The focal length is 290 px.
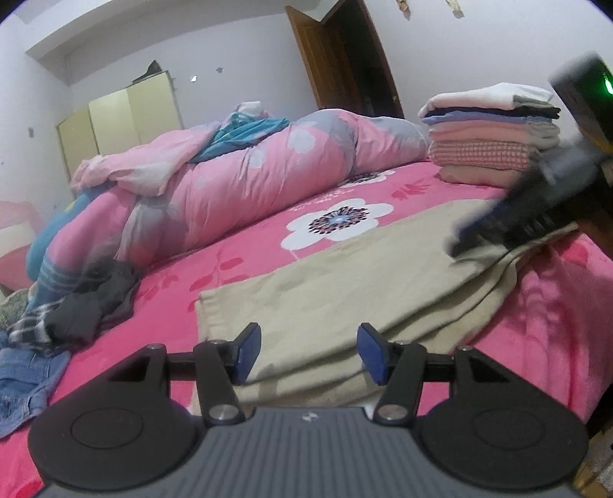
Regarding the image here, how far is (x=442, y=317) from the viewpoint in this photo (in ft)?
0.598

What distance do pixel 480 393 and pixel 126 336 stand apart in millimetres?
448

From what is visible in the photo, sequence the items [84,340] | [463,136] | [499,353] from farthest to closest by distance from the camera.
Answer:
[463,136] > [84,340] > [499,353]

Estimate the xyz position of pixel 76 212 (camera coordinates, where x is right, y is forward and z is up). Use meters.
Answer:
(-0.641, 0.588, 0.140)

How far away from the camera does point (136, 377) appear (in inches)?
3.02

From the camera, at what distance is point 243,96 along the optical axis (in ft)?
7.619

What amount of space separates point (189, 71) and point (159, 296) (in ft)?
8.566

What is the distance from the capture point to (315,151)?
0.808m

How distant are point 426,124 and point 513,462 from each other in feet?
2.421

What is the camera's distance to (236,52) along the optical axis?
7.089 ft

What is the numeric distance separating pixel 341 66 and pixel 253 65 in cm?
85.7

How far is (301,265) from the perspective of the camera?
0.331 m

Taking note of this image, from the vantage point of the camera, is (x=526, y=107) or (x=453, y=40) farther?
(x=453, y=40)

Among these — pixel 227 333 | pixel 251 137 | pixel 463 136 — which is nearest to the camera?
pixel 227 333

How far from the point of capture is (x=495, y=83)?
3.528 feet

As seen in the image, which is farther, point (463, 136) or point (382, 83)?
point (382, 83)

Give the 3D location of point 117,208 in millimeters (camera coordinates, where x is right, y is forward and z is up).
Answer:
(-480, 592, 136)

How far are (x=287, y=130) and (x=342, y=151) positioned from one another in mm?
192

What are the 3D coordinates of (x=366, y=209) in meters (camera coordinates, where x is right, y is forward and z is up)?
(0.127, 0.610, 0.117)

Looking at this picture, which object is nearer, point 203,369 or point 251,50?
point 203,369

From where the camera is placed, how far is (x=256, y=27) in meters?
2.113

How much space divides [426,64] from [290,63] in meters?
1.453

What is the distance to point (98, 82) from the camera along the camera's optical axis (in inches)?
70.77
